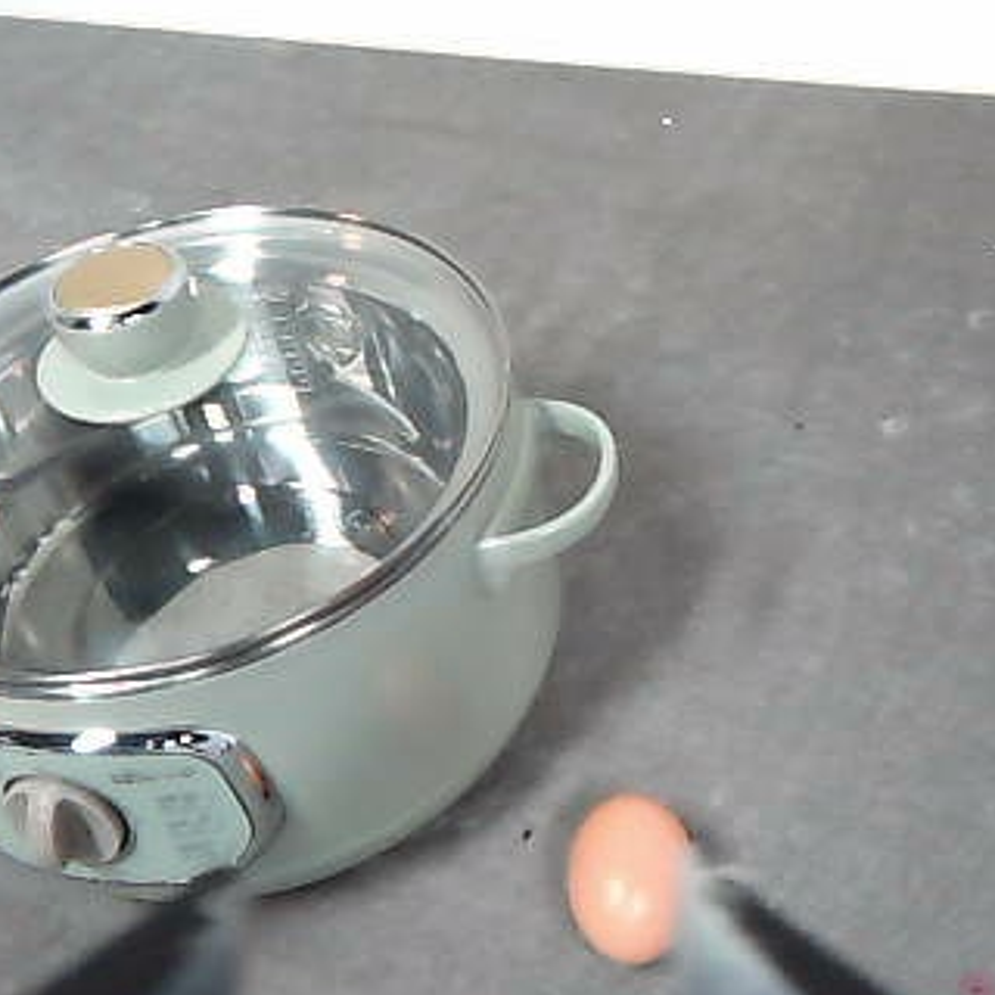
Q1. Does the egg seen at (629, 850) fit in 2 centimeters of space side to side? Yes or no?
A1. no

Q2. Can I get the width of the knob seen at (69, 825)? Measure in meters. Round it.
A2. about 0.04 meters

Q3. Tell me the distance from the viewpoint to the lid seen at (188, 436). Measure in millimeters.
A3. about 549 millimeters

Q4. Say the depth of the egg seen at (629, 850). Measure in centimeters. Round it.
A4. about 45 centimeters

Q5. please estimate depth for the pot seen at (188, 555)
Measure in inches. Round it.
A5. about 23 inches

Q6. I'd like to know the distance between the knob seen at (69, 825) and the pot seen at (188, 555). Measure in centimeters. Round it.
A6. about 18 centimeters

